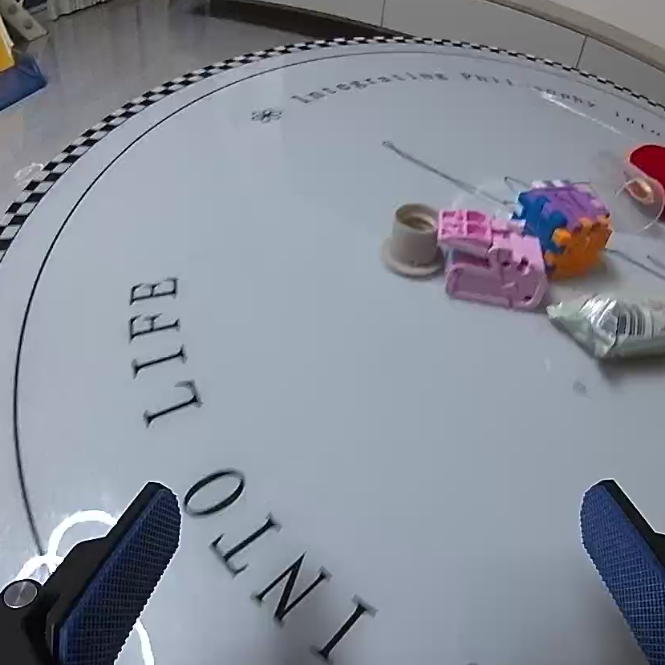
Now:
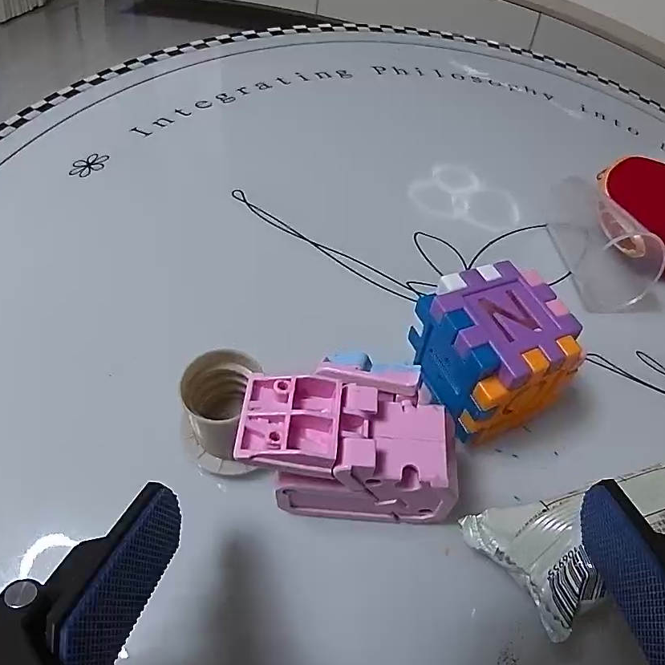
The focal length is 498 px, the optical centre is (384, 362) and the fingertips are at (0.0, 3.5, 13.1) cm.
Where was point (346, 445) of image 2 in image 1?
[494, 240]
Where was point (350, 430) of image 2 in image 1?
[495, 234]
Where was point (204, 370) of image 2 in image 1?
[405, 213]
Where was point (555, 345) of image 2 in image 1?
[596, 218]
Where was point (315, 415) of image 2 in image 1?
[478, 225]
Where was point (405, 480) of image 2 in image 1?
[522, 266]
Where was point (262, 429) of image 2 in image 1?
[452, 229]
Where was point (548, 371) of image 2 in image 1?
[593, 229]
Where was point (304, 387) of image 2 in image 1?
[470, 215]
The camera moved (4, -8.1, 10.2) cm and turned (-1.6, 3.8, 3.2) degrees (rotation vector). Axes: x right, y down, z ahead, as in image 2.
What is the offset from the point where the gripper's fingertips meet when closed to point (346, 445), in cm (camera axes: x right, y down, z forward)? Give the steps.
Same point in image 1: (494, 240)
Lens distortion: small
Without the rotation = (494, 240) rotated by (1.6, -3.8, -3.2) degrees = (453, 222)
Parallax in y = 222 - 445 = -223 px
Pixels from centre = 222 - 362 = -140 px
Depth = (focal length * move down - pixels from centre * move ahead) / parallax = (498 * (-8.1) - (-140) * 10.2) / (-223) = (-4033.8 - (-1428)) / (-223) = -2605.8 / (-223) = 11.7 cm
Right of the camera = (x - centre x) * depth / focal length = (346 - 384) * 11.7 / 498 = -0.9 cm
Down from the camera = (y - centre y) * depth / focal length = (445 - 362) * 11.7 / 498 = 1.9 cm
From the fingertips = (right, down, depth) - fingertips = (-0.9, 1.9, 11.7) - (0.0, 3.5, 13.1) = (-0.9, -1.6, -1.4) cm
Between the fingers? no
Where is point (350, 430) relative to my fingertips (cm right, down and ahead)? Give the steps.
Same point in image 1: (495, 234)
Lens distortion: small
Without the rotation = (495, 234) rotated by (1.6, -3.8, -3.2) degrees = (454, 216)
Parallax in y = 216 - 430 = -214 px
Pixels from centre = 216 - 362 = -146 px
Depth = (focal length * move down - pixels from centre * move ahead) / parallax = (498 * (-8.1) - (-146) * 10.2) / (-214) = (-4033.8 - (-1489.2)) / (-214) = -2544.6 / (-214) = 11.9 cm
Right of the camera = (x - centre x) * depth / focal length = (350 - 384) * 11.9 / 498 = -0.8 cm
Down from the camera = (y - centre y) * depth / focal length = (430 - 362) * 11.9 / 498 = 1.6 cm
From the fingertips = (right, down, depth) - fingertips = (-0.8, 1.6, 11.9) - (0.0, 3.5, 13.1) = (-0.8, -1.9, -1.2) cm
Between the fingers? no
